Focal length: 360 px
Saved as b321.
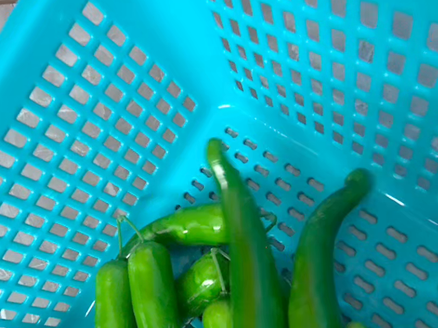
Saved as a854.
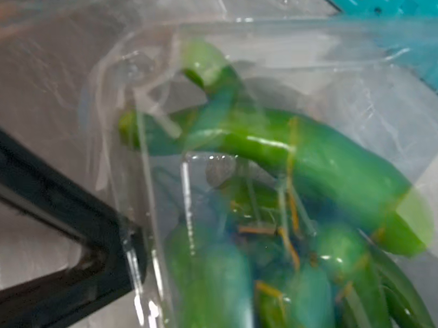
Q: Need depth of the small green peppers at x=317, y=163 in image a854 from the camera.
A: 10.4 cm
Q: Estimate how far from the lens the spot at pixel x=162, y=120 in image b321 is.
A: 21.1 cm
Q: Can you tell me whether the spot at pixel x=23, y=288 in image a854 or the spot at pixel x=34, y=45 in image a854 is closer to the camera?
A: The spot at pixel x=23, y=288 in image a854
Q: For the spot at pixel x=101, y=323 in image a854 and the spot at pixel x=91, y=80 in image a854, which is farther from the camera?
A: The spot at pixel x=91, y=80 in image a854
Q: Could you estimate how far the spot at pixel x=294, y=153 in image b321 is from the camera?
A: 20.1 cm
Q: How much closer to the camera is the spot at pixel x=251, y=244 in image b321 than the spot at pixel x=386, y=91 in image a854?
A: 3.1 cm
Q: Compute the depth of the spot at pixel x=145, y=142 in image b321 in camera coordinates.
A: 21.3 cm
